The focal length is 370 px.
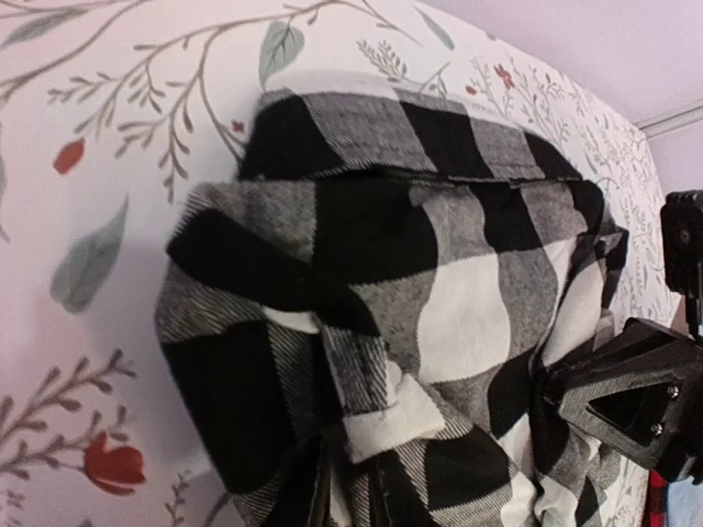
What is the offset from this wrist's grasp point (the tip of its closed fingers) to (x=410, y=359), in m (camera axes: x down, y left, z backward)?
(-0.023, -0.017, -0.009)

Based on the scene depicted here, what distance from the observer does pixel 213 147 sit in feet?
0.319

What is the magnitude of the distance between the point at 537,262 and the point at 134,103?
0.501 feet

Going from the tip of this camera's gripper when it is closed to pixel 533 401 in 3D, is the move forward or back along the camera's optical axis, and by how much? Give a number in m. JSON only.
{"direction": "forward", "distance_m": 0.050}

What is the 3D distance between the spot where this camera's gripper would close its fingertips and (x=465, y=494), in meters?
0.050

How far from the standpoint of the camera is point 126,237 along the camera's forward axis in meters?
0.081

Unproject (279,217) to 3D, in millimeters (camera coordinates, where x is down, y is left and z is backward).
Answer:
(-10, 16, -88)

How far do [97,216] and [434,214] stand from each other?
9.4 cm

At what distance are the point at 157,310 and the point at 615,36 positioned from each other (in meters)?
0.376

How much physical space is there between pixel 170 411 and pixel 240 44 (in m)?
0.111

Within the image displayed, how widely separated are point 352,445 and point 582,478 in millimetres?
156

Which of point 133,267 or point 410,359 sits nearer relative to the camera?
point 133,267

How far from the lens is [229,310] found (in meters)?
0.081

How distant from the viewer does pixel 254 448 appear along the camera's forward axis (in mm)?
78

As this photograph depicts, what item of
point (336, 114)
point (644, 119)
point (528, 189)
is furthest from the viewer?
point (644, 119)

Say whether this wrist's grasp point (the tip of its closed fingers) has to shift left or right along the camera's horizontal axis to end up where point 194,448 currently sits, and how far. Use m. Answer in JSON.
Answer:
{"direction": "left", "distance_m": 0.039}

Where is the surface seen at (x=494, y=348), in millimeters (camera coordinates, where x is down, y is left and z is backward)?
(31, -51, -121)

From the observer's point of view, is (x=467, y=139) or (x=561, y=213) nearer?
(x=467, y=139)

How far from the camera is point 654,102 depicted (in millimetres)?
390

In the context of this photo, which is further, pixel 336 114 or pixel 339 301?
pixel 336 114

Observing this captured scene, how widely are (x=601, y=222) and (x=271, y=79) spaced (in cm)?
18.6

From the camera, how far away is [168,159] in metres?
0.090

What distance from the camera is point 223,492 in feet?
0.268

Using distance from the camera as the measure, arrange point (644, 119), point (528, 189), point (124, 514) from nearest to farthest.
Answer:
point (124, 514) < point (528, 189) < point (644, 119)

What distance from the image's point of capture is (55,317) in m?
0.069

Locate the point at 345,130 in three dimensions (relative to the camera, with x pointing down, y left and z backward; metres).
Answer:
(-0.036, 0.001, -0.101)

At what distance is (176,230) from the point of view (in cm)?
8.8
